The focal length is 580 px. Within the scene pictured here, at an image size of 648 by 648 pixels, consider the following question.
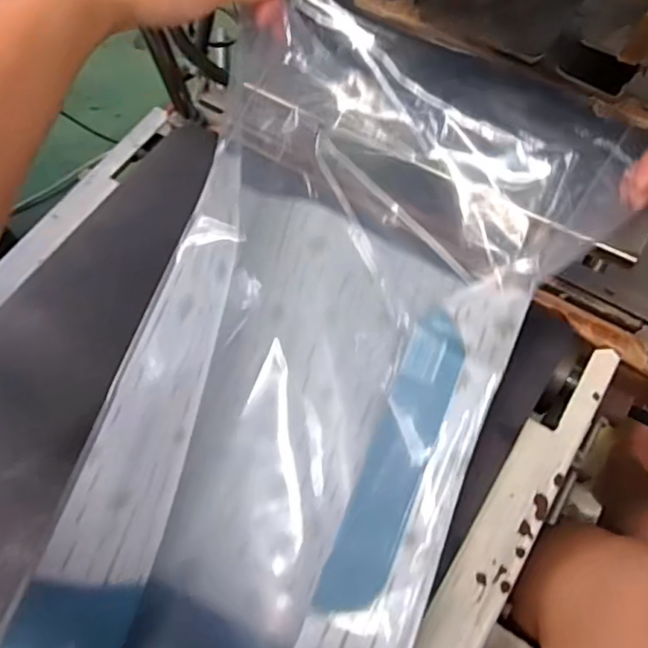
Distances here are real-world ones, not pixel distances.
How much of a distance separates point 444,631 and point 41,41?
0.381 metres

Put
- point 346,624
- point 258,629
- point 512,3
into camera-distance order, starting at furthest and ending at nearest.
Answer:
1. point 512,3
2. point 258,629
3. point 346,624

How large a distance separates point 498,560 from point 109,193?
389mm

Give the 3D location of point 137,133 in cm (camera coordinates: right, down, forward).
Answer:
(-14.8, -15.5, 48.8)

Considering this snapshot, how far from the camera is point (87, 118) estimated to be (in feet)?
5.529

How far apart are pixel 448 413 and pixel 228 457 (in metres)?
0.141

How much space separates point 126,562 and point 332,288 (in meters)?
0.191

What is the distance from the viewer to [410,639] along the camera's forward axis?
31.0 cm

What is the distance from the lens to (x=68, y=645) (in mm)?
313

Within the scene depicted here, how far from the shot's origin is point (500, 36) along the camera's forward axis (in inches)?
15.59

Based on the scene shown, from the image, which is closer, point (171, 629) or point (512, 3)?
point (171, 629)

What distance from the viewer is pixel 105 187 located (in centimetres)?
47.2

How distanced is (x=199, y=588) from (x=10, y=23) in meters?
0.310

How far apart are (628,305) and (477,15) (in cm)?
31.3

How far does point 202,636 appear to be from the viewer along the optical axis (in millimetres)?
333

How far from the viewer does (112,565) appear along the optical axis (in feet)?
1.028

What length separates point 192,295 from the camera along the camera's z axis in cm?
32.5

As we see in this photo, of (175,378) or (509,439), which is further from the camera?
(509,439)

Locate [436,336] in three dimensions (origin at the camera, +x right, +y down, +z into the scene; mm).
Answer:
(71, 8, 349)

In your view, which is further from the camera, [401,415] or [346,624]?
[401,415]

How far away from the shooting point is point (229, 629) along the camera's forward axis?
337 mm

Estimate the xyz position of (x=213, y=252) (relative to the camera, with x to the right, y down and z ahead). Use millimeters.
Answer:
(-61, -40, 337)

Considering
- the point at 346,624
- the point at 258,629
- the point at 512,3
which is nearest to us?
the point at 346,624
